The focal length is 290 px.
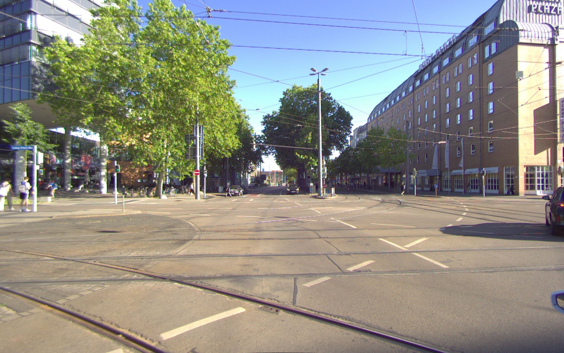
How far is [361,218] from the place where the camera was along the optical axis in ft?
33.5

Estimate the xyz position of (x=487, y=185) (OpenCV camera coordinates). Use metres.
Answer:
(30.47, 0.93, 43.41)

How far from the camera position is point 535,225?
893cm

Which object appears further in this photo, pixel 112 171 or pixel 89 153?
pixel 112 171

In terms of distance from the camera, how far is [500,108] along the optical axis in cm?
4060

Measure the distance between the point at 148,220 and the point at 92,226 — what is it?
1606 mm

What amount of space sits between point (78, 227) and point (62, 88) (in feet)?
78.9

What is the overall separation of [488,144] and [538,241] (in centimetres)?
4444

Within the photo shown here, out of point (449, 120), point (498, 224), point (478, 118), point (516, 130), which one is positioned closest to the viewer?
point (498, 224)

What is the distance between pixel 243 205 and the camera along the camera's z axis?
14.2 m

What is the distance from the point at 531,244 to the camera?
6351 millimetres

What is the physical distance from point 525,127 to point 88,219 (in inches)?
1906

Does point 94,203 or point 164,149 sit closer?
point 94,203

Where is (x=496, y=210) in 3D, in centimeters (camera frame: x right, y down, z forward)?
(922, 134, 1255)

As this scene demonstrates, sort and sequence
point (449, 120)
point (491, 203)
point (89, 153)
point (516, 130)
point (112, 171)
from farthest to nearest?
point (112, 171), point (89, 153), point (449, 120), point (516, 130), point (491, 203)

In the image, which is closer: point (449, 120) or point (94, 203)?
point (94, 203)

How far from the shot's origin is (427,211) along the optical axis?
39.2 feet

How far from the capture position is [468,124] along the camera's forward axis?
4799cm

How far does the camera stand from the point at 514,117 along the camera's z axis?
3811 centimetres

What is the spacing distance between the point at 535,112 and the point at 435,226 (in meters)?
42.2

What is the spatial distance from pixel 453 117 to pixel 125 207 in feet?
179

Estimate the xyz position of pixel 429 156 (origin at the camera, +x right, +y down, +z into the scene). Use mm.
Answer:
(30219, -4467, 60078)

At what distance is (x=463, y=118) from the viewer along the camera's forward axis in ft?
160
